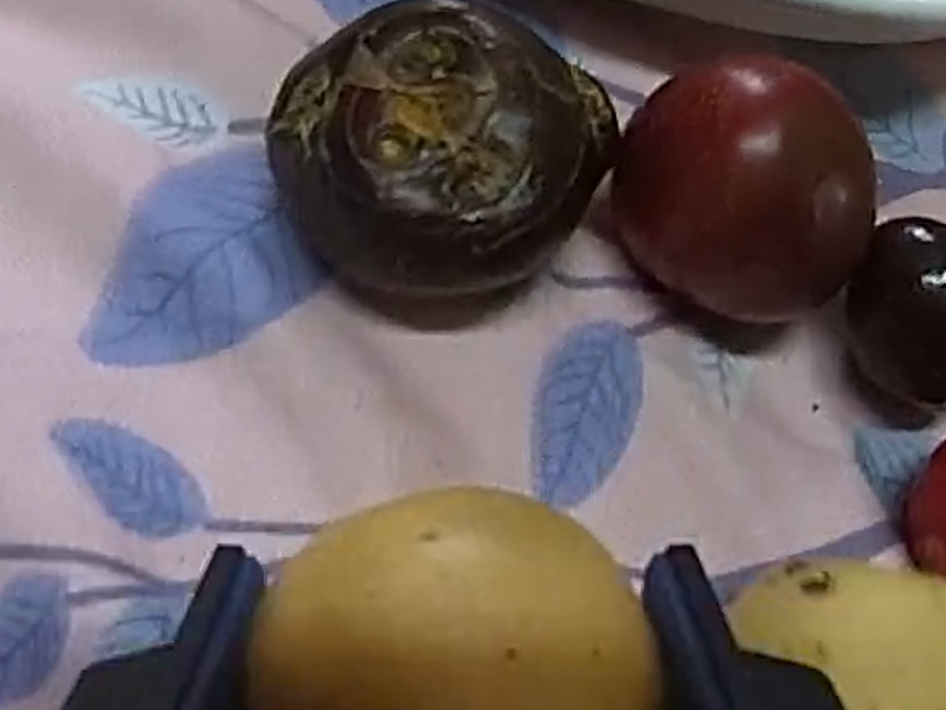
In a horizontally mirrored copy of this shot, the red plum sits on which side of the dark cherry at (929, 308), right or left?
right
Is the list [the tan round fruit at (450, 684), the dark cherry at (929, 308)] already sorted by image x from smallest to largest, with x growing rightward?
yes
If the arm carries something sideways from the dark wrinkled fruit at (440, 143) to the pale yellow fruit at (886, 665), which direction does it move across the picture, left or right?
right
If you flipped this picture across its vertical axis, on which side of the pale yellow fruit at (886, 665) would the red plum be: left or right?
right
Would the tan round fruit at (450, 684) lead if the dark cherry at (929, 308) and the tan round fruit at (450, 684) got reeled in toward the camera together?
yes
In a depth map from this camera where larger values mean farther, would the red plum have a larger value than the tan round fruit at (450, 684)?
yes
